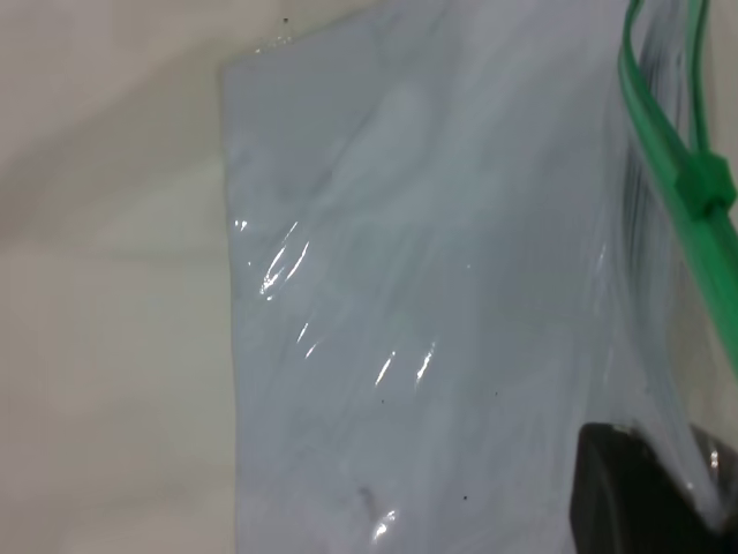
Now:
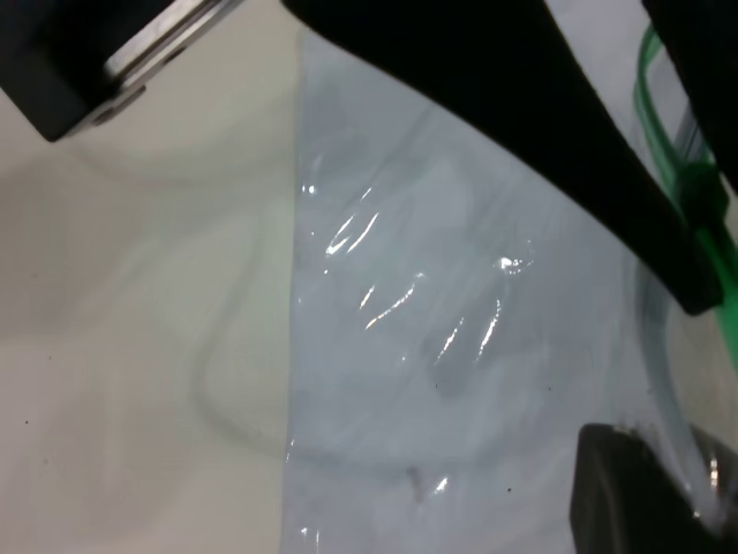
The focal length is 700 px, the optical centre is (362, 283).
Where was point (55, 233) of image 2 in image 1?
out of view
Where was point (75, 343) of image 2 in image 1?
out of view
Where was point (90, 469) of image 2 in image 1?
out of view
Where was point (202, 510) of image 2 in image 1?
out of view
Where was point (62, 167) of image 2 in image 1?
out of view
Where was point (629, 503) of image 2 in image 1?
on the gripper
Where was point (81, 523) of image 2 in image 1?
out of view
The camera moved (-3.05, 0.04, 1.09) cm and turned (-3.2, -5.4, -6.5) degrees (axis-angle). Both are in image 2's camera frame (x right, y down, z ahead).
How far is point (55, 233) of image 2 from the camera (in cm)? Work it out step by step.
Same point in image 1: out of view, so can't triangulate
Depth ≈ 39.0 cm
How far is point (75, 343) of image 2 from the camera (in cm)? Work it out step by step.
Same point in image 1: out of view, so can't triangulate
Depth ≈ 35.3 cm
